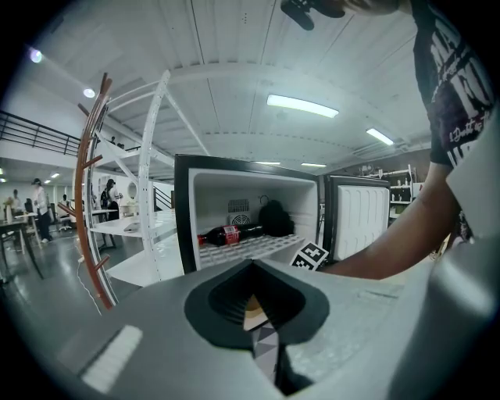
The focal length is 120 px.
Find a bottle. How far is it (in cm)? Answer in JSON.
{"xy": [230, 233], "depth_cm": 34.4}
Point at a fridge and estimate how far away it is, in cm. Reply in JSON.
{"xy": [217, 192], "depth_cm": 39.9}
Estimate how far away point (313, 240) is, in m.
0.379
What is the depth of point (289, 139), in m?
3.120
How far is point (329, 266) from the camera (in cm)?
24.3
